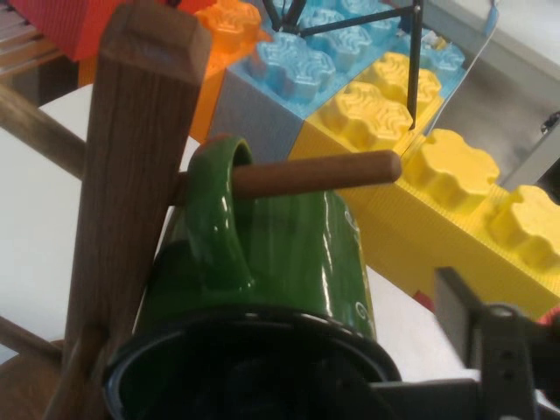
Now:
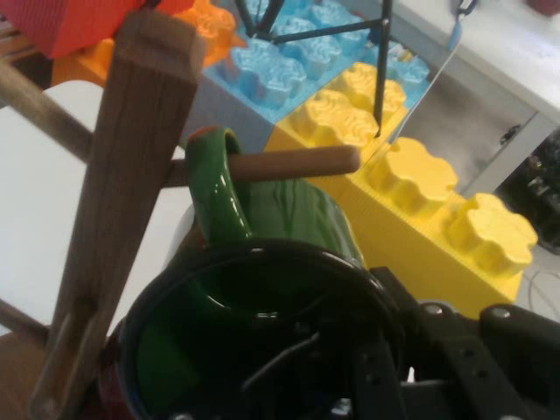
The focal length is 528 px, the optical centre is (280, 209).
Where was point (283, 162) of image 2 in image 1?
[307, 172]
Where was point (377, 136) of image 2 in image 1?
[412, 128]
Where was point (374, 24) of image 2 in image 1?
[406, 12]
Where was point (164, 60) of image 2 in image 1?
[159, 58]
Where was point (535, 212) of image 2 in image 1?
out of view
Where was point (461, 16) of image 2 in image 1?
[497, 0]
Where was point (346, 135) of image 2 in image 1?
[378, 128]
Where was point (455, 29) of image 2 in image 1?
[491, 13]
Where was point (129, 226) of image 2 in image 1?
[134, 248]
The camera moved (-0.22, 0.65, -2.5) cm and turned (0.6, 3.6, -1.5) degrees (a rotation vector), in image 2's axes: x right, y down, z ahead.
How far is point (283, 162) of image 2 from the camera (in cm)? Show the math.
Match in image 1: (307, 172)
Lens distortion: small
With the camera's turn undone = (307, 172) rotated by (-0.6, -3.6, 1.5) degrees = (275, 178)
Parallax in y = 178 - 162 = 16 px
Pixels from centre = 178 - 209 = -31 px
Depth = (focal length × move down - pixels from centre × move ahead) / parallax = (528 × 0.65 - (-31) × (-2.5)) / 16 = (343.2 - 77.5) / 16 = 265.7 / 16 = 16.6 cm
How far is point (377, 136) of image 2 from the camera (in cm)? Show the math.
Match in image 1: (412, 128)
Lens distortion: small
With the camera's turn undone = (412, 128) rotated by (-0.6, -3.6, 1.5) degrees = (379, 138)
Parallax in x = 379 - 377 = 2 px, too small to triangulate
Depth ≈ 99.8 cm
